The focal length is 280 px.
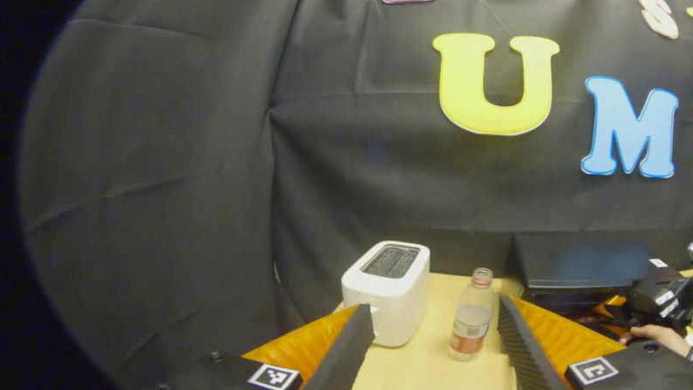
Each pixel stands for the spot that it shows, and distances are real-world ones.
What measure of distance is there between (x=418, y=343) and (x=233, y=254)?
56.7cm

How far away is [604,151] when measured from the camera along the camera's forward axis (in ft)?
1.654

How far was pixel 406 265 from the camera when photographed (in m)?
0.554

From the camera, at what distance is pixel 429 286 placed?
72.3 centimetres

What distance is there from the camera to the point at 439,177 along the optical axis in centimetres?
73.8

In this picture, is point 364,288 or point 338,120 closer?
point 364,288

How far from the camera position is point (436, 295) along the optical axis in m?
0.658

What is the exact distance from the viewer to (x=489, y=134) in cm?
64.5

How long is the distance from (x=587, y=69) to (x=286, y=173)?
1.005 metres

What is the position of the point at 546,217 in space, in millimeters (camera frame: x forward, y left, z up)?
(626, -552, -81)

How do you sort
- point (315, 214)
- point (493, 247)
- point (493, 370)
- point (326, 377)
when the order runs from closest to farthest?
point (326, 377)
point (493, 370)
point (493, 247)
point (315, 214)

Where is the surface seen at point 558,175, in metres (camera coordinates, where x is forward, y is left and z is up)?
(0.587, -0.564, 0.057)

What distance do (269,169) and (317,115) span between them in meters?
0.245

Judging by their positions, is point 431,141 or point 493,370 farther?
point 431,141

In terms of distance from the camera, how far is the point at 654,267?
0.262m

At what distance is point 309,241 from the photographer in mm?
969

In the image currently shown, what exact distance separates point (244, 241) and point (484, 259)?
28.67 inches

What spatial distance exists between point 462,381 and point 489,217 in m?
0.516

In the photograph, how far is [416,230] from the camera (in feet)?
2.652

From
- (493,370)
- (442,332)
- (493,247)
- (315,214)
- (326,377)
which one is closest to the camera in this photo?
(326,377)

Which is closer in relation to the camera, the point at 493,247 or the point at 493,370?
the point at 493,370

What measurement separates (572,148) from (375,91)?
601mm

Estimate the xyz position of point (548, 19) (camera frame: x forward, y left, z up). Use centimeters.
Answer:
(48.6, -53.6, 59.1)
